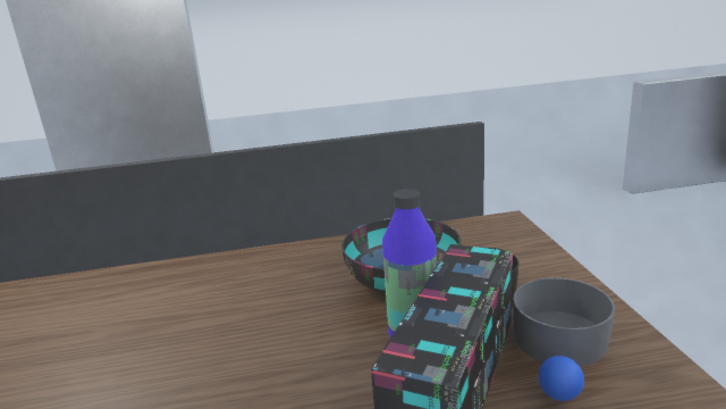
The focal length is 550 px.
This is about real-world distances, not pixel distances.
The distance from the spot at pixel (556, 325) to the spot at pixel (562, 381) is 135 mm.
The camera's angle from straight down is 68°.
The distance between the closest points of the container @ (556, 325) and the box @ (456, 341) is 5 mm.
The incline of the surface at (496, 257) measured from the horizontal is 0°.
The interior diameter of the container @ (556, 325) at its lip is 103 mm.
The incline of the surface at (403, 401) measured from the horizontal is 90°.
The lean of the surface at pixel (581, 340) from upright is 2°.
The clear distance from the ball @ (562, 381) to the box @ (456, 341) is 47 mm.
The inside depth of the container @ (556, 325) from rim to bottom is 45 mm.
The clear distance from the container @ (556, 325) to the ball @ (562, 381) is 22 mm.
